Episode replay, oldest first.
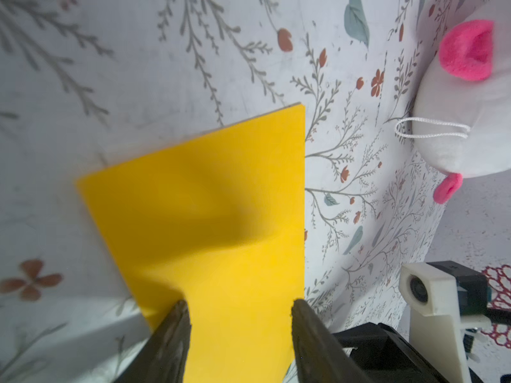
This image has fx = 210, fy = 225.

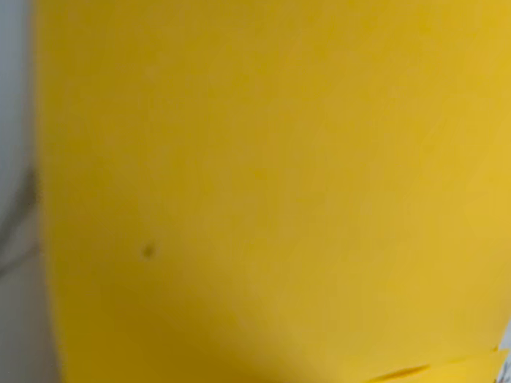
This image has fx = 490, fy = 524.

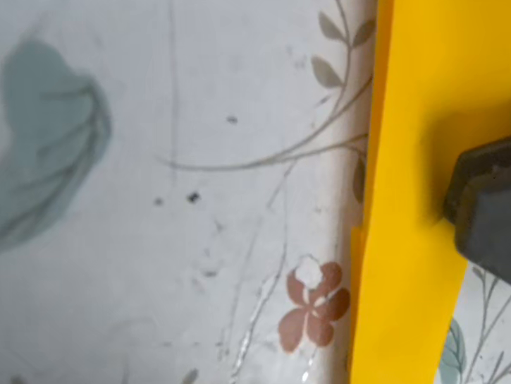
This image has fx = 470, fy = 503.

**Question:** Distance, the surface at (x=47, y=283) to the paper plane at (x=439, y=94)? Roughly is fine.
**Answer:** 77 millimetres.

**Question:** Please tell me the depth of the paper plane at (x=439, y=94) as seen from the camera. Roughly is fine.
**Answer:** 97 millimetres.

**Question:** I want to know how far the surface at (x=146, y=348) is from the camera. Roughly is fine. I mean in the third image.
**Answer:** 73 millimetres.

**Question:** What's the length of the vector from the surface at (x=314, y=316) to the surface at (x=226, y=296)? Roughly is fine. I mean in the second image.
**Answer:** 17 millimetres.

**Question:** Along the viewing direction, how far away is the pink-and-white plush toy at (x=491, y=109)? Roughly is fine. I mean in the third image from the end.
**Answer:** 146 millimetres.

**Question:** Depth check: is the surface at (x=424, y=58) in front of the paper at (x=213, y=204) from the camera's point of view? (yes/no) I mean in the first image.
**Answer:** No.

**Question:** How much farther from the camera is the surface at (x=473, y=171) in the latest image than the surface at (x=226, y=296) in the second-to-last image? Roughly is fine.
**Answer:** 32 millimetres.

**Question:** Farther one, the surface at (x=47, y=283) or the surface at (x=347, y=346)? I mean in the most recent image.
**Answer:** The surface at (x=347, y=346).

